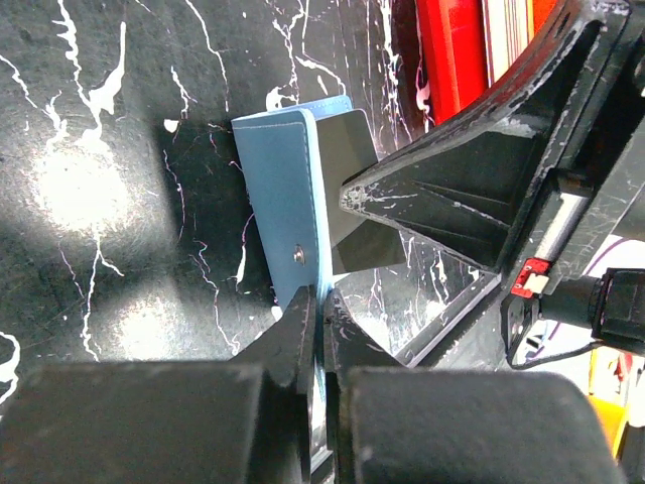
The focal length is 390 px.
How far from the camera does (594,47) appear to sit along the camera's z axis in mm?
109

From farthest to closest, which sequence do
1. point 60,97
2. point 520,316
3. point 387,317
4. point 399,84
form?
point 520,316
point 387,317
point 399,84
point 60,97

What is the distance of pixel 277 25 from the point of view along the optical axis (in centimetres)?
19.2

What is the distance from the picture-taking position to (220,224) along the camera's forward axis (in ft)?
0.608

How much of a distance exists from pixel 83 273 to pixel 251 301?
80 mm

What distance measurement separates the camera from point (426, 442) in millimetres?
30

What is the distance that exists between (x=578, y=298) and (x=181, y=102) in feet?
1.497

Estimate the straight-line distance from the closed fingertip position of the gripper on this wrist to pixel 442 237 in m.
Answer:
0.068

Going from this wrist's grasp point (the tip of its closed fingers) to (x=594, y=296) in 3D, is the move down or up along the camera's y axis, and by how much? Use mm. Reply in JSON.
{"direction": "down", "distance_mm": 37}

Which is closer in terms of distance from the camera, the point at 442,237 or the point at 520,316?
the point at 442,237

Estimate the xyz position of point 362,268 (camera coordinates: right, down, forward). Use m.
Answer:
(0.020, 0.012, 0.210)

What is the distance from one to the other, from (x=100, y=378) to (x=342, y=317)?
82mm

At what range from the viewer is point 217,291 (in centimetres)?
18.9

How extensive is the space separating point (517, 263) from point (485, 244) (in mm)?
24

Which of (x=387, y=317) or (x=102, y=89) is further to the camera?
(x=387, y=317)

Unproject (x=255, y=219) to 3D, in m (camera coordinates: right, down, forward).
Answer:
(-0.034, -0.013, 0.197)

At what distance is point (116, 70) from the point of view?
0.481ft

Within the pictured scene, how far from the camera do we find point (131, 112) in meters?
0.152

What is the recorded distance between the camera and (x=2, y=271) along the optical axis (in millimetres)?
131

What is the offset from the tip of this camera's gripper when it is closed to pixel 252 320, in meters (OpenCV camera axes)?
(-0.035, 0.020, 0.056)

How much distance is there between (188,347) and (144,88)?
0.114m

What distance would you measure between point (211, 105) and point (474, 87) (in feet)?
0.550

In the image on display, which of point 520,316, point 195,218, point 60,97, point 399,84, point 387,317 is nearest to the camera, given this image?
point 60,97

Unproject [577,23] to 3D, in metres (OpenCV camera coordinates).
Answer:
(0.071, -0.062, 0.109)

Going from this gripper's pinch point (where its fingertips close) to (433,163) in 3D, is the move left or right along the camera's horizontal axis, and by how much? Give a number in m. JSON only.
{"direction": "right", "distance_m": 0.048}

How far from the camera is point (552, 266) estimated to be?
144 mm

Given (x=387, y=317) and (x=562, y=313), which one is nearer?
(x=387, y=317)
